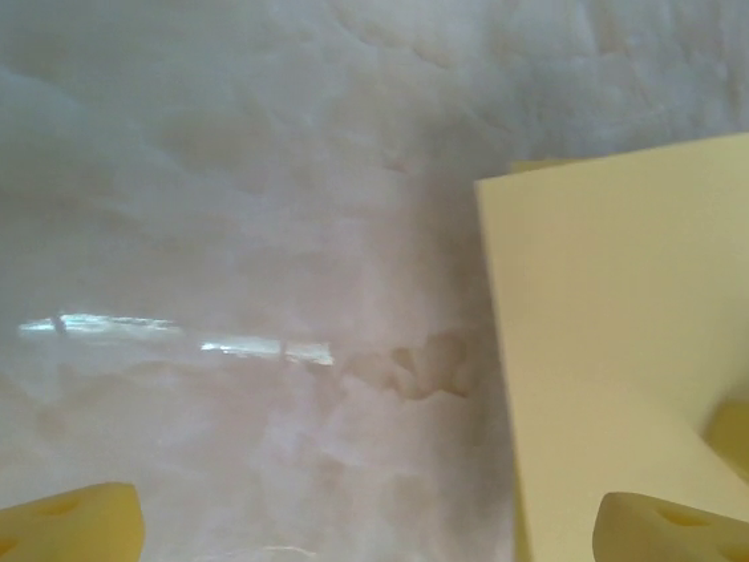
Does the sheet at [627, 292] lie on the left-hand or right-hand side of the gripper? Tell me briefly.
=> Relative to the end effector, the sheet at [627, 292] falls on the right.
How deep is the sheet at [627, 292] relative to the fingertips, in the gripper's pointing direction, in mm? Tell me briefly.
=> Looking down the gripper's axis, the fingertips are behind the sheet at [627, 292] by 79 mm.
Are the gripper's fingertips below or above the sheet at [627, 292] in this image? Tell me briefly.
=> In the image, the gripper's fingertips are below the sheet at [627, 292].
